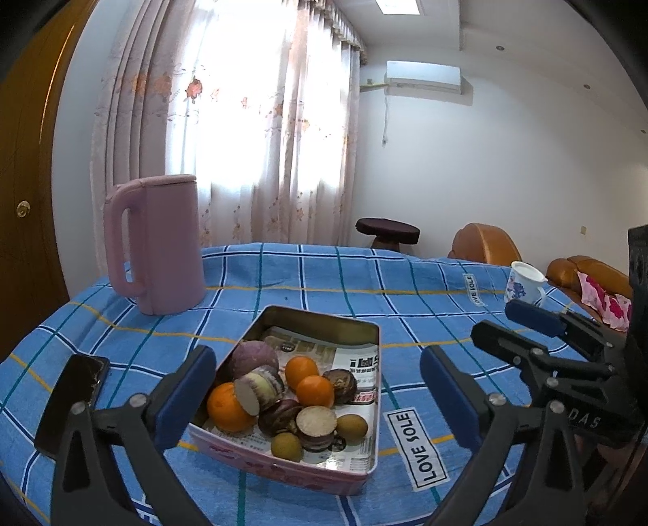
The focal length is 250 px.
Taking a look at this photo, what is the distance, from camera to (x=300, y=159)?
63.80 inches

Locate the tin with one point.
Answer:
(366, 471)

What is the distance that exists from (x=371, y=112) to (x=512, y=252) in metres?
2.07

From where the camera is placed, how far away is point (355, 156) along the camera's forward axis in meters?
2.32

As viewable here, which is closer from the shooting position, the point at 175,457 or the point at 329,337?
the point at 175,457

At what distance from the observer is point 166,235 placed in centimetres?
31.5

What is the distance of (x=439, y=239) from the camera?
7.809ft

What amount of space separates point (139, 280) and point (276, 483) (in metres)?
0.33

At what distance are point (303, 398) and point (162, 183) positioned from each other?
12.80 inches

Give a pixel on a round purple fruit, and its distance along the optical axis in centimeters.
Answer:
[253, 356], 21.2 centimeters

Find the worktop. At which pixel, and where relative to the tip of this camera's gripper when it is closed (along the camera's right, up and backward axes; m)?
[465, 319], offset (0.279, -0.045, -0.270)

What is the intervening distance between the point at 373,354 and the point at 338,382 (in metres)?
0.09

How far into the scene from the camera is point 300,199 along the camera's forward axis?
1792 millimetres

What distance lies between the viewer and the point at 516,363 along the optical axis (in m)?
0.10

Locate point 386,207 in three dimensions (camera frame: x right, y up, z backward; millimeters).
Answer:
(748, 752, -2532)

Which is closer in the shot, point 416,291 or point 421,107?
point 416,291

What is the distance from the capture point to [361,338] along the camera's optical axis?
30.9cm

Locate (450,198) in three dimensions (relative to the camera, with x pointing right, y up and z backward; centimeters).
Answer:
(138.1, 80.7, -220.3)

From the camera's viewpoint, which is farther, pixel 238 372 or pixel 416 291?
pixel 416 291

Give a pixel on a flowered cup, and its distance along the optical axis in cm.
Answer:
(522, 285), 41.3 cm

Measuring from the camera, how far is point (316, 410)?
191mm
